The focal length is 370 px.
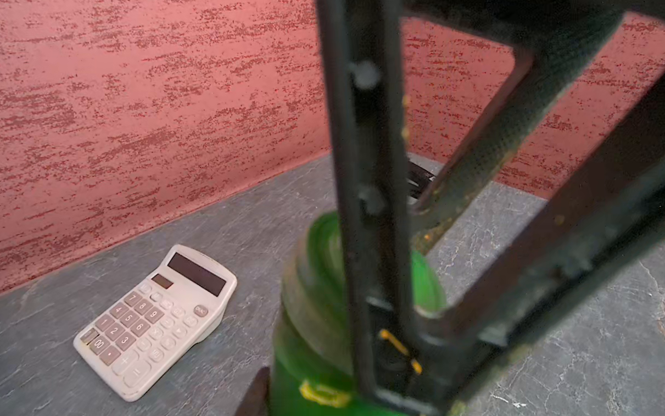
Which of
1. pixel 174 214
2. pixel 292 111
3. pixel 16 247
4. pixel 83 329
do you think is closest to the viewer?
pixel 83 329

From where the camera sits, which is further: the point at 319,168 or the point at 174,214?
the point at 319,168

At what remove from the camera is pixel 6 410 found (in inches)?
14.29

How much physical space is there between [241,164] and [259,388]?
0.652 meters

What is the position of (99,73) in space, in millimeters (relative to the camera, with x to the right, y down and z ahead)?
(-321, -176, 501)

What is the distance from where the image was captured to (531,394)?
1.181 feet

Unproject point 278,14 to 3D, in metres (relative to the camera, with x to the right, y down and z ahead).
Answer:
(-0.098, -0.335, 0.653)

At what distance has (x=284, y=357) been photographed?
0.241 feet

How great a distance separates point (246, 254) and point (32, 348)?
0.817ft

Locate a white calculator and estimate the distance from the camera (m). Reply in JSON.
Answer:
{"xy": [156, 322], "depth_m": 0.416}

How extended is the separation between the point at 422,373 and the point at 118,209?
636 millimetres

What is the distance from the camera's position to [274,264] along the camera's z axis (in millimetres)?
521

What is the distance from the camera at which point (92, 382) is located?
38.5 centimetres

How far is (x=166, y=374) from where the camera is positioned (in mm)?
388

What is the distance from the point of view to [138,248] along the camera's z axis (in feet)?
1.833

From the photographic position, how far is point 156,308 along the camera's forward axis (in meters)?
0.430

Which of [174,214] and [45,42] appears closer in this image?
[45,42]

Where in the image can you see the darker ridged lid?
[316, 297]
